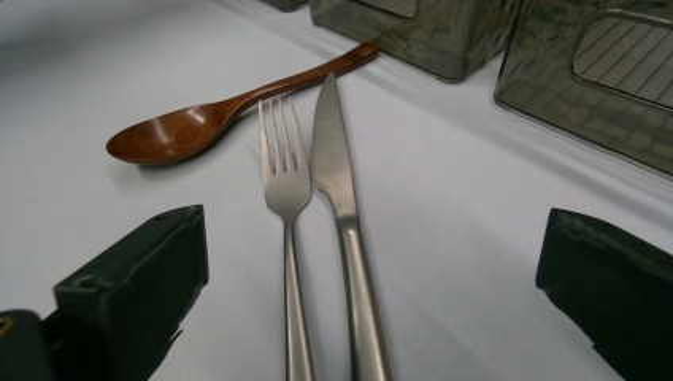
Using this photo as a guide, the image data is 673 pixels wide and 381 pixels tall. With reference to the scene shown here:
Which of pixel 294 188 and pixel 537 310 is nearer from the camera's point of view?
pixel 537 310

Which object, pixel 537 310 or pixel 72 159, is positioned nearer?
pixel 537 310

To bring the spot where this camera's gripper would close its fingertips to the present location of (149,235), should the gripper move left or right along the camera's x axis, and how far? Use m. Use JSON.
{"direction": "left", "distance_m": 0.046}

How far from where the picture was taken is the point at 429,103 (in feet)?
0.671

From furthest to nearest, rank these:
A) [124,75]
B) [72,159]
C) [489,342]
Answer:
[124,75]
[72,159]
[489,342]

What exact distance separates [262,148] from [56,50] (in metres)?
0.267

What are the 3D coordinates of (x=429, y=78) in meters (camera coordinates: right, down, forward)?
(0.060, -0.072, 0.221)

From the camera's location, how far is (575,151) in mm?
168

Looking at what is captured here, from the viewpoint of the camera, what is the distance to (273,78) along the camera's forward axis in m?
0.241

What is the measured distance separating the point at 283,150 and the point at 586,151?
0.506 ft

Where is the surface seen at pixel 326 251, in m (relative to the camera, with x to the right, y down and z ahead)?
(-0.004, 0.026, 0.149)

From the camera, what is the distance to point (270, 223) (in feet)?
0.530

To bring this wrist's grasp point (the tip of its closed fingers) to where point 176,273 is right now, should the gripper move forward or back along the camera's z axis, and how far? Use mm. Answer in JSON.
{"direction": "back", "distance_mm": 41}

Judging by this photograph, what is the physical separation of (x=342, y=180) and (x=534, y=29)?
120mm

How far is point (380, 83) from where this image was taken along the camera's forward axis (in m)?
0.224

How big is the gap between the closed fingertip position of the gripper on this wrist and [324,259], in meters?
0.043

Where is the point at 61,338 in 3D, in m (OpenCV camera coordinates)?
(-0.042, 0.023, 0.053)

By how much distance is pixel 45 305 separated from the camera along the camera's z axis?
0.473 ft

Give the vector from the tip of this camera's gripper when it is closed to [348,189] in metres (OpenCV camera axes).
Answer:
(-0.003, -0.007, 0.055)

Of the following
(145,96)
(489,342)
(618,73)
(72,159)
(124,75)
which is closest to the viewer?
(489,342)

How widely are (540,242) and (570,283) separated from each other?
70 millimetres

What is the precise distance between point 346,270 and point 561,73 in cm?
14.3

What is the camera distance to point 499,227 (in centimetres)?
14.6

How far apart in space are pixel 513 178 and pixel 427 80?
9.1 cm

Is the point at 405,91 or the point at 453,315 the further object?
the point at 405,91

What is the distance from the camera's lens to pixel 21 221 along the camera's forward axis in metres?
0.180

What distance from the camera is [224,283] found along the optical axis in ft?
0.474
